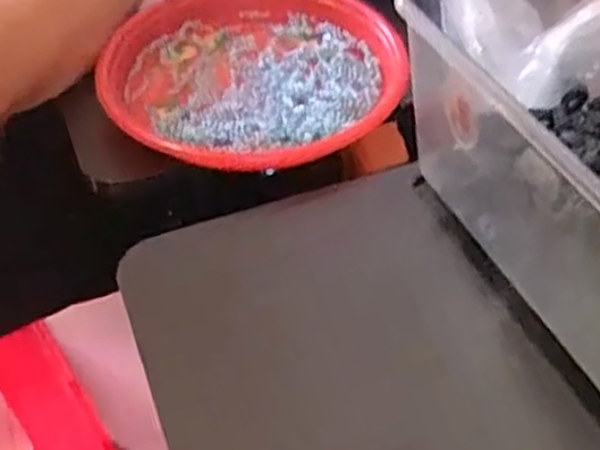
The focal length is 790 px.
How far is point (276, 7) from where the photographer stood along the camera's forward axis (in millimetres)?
728

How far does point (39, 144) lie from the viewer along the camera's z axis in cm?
66.6

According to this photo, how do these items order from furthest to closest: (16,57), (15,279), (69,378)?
1. (69,378)
2. (15,279)
3. (16,57)

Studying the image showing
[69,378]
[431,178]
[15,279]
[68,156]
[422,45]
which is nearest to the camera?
[422,45]

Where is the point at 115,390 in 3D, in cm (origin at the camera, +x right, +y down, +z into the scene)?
(-35.9, 32.0, 154.3)

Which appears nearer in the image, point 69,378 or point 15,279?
point 15,279

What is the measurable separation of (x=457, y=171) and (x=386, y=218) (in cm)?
5.8

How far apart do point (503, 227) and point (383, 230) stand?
89 mm

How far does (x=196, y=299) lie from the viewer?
51.1cm

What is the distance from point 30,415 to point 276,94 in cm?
70.1

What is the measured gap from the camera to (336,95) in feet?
2.014

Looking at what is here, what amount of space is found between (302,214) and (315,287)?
5.1 cm

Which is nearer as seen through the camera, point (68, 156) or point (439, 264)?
point (439, 264)

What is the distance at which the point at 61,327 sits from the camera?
149.3 cm

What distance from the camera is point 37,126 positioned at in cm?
64.6

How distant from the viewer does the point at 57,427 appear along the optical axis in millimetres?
1133

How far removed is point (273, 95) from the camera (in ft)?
2.038

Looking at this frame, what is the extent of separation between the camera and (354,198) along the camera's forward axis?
21.74 inches

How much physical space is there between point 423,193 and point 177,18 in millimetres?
292

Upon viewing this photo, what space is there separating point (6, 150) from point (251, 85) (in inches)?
8.87

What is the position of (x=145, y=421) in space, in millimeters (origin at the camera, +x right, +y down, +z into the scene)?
(-301, 381, 1553)

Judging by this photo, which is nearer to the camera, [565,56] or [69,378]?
[565,56]

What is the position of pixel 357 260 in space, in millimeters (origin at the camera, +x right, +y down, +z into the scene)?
(39, 24, 540)
